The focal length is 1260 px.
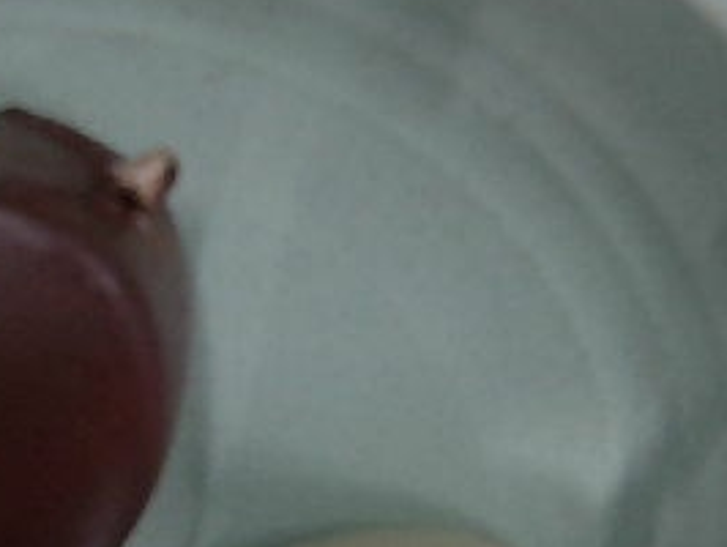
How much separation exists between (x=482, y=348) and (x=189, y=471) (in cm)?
3.7

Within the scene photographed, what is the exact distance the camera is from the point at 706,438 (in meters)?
0.147

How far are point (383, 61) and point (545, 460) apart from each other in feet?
0.178

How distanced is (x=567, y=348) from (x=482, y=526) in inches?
1.05

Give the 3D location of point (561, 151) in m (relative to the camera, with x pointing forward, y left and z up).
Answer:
(0.129, -0.020, 0.012)

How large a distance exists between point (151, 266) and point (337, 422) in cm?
4.6

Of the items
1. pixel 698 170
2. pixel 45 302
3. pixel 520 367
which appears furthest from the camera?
pixel 520 367

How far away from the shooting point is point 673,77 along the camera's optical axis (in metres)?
0.113

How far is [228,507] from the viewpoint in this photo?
15.0 centimetres

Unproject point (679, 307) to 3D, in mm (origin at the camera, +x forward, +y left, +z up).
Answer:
(138, -34, -4)

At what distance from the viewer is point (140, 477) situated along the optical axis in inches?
4.16

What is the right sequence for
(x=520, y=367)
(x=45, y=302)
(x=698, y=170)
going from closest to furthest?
(x=45, y=302)
(x=698, y=170)
(x=520, y=367)

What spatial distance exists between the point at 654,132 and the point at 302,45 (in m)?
0.034

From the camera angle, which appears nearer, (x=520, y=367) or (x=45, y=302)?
(x=45, y=302)

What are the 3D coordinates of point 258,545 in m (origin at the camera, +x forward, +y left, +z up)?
(0.153, 0.013, -0.033)

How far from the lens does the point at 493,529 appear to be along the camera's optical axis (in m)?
0.155

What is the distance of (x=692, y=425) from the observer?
0.480 feet

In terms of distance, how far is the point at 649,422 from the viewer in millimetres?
148

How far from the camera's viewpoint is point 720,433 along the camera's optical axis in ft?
0.478

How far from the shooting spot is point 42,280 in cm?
9.7

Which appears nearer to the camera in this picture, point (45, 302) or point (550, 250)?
point (45, 302)
